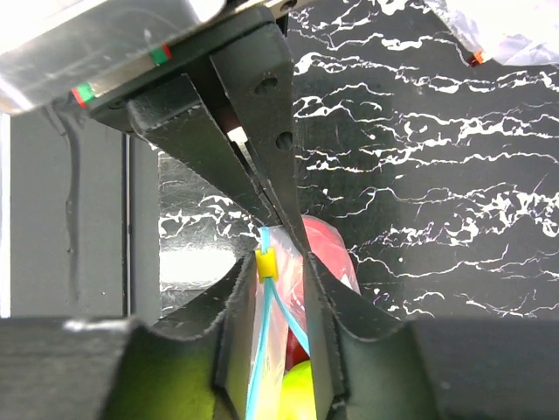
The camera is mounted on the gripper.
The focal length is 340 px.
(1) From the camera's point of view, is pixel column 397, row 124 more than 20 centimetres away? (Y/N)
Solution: Y.
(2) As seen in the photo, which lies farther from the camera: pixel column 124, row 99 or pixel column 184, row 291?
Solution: Pixel column 184, row 291.
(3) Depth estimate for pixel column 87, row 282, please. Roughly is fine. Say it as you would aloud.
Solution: Thirty-eight centimetres.
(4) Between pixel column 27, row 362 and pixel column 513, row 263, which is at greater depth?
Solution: Pixel column 513, row 263.
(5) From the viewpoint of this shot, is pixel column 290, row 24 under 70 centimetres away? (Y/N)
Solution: Y.
